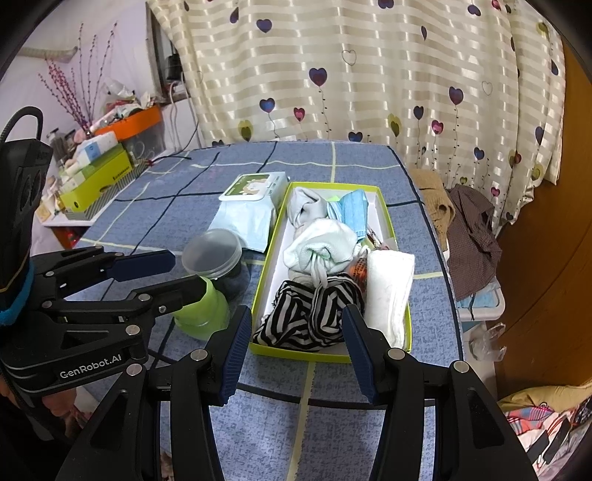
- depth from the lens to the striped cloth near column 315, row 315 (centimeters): 20.4
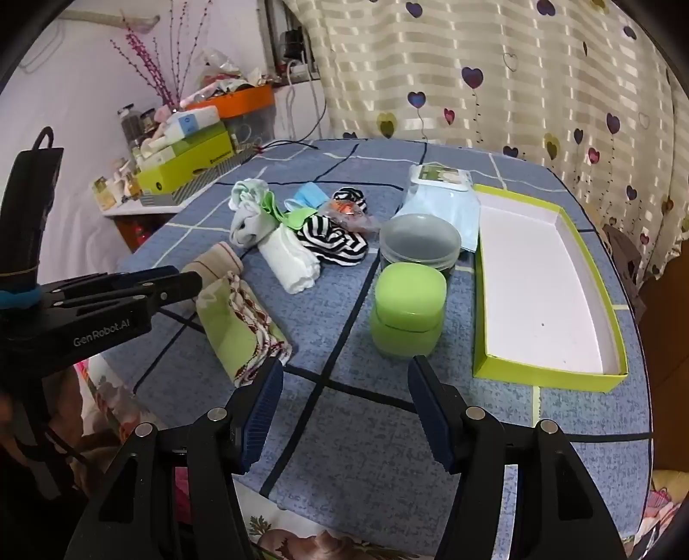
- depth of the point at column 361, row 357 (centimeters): 20.8
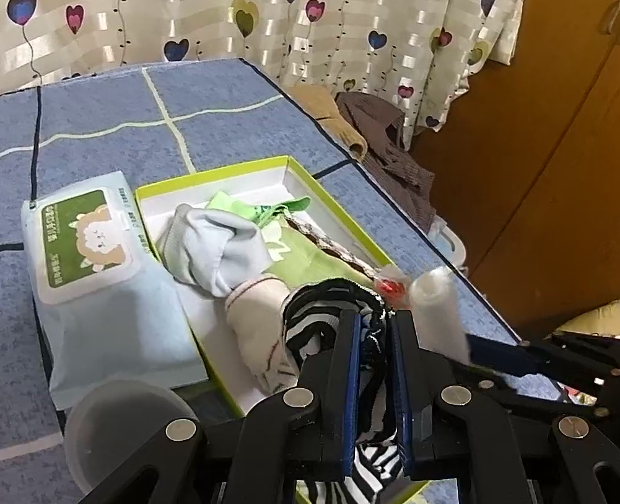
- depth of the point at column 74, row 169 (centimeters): 32.6
